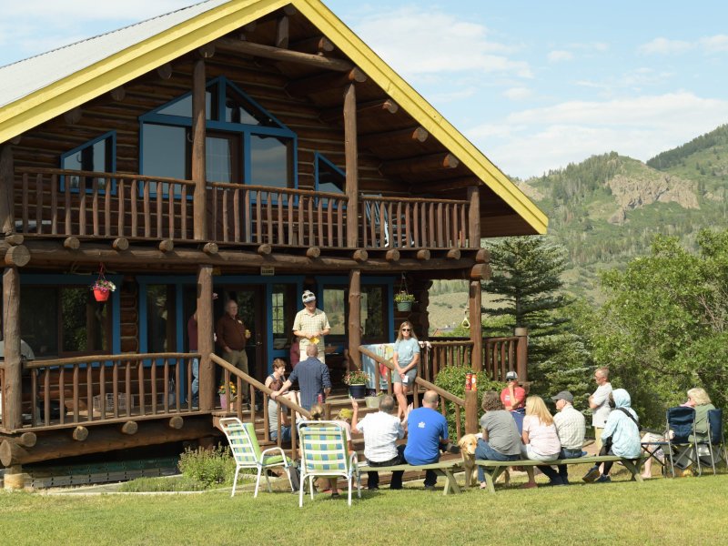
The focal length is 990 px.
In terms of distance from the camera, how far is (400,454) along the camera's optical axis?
13.6 meters

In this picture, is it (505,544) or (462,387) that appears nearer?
(505,544)

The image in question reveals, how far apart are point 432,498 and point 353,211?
7.38 m

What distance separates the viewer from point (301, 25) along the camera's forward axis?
1789 centimetres

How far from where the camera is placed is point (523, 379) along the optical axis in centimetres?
2102

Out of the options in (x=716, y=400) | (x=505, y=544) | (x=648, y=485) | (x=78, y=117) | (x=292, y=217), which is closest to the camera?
(x=505, y=544)

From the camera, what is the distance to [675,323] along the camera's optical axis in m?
33.2

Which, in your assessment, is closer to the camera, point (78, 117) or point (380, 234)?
point (78, 117)

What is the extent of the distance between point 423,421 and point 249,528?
3321mm

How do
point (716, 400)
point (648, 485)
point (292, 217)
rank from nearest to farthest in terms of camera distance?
1. point (648, 485)
2. point (292, 217)
3. point (716, 400)

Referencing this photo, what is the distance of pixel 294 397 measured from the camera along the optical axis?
15219mm

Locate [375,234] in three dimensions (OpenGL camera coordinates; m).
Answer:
(0.22, 0.73, -18.83)

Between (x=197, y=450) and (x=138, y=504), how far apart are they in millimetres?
3643

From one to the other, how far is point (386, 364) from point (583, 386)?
19.0 m

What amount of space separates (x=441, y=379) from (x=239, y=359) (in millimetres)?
3931

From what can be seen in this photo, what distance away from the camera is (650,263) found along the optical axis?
35250 millimetres

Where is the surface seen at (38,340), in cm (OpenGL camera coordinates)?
(-573, -119, -1750)

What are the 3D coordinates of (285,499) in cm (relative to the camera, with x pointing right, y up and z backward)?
(-96, -276, -1212)

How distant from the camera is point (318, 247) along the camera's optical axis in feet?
57.9

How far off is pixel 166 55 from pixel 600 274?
24437 mm

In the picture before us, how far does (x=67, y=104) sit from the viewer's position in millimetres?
14484

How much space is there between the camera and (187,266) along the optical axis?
56.8ft

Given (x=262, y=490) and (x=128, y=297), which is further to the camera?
(x=128, y=297)
